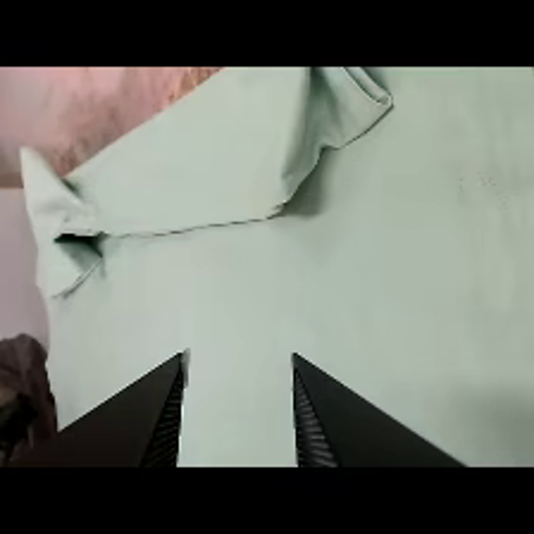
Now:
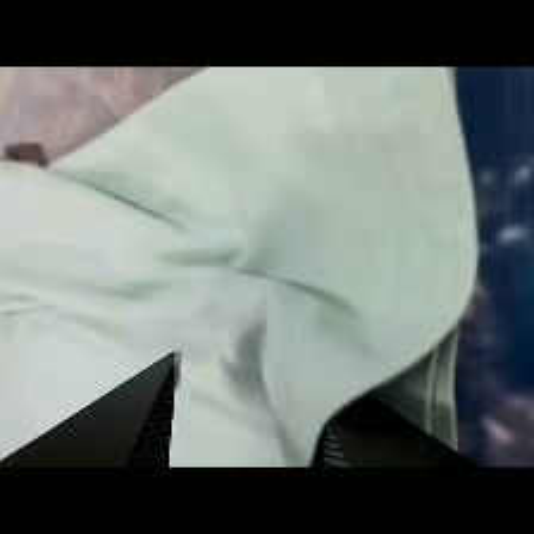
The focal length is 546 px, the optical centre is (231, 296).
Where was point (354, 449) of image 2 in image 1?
on the gripper
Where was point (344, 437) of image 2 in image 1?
on the gripper
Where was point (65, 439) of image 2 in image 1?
on the gripper
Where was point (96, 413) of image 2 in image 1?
on the gripper
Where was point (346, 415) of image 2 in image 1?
on the gripper
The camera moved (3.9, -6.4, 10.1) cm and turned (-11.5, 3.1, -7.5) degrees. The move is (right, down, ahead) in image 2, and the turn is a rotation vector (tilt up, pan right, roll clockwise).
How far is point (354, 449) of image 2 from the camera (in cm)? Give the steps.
In image 1: it moves with the camera, so can't triangulate
Depth by eye ≈ 13.6 cm
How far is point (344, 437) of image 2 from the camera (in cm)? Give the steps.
In image 1: it moves with the camera, so can't triangulate
Depth by eye ≈ 14.3 cm
